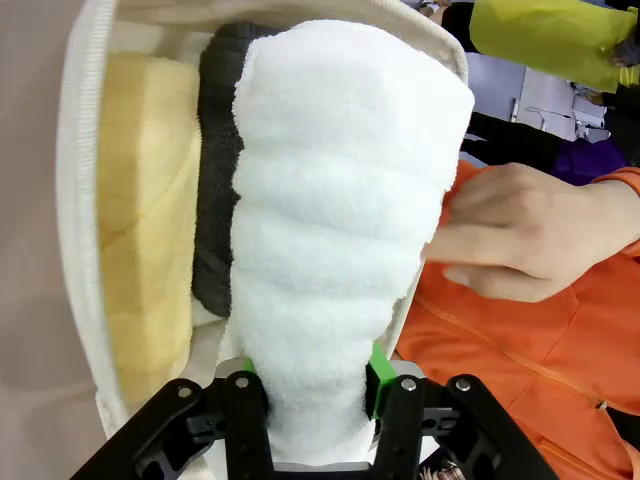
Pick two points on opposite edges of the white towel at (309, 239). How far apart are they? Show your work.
Physical size: about 5.8 cm
Endpoints: (233, 221), (418, 267)
Apparent size = sqrt((418 - 233)^2 + (267 - 221)^2) = 191 px
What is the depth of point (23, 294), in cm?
20.0
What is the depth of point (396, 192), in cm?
9.4
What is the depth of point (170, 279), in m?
0.20
